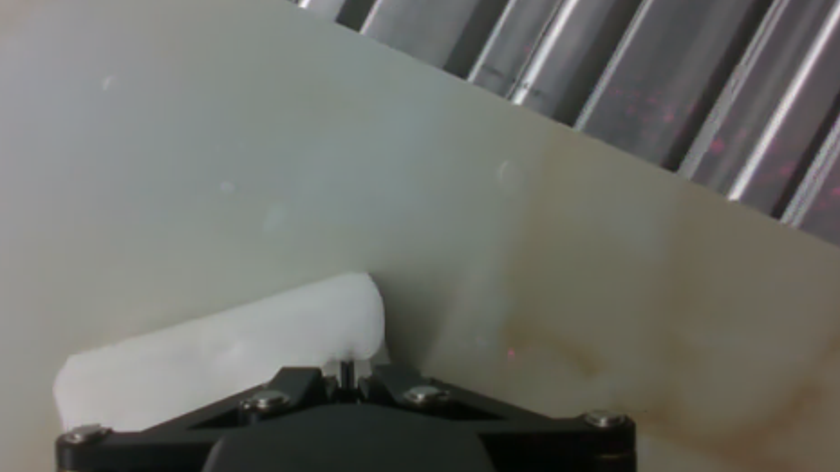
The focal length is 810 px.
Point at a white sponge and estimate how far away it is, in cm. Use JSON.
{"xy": [129, 384], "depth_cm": 25.4}
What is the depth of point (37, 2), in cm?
27.3
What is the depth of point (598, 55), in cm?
27.3
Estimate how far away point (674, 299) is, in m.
0.277
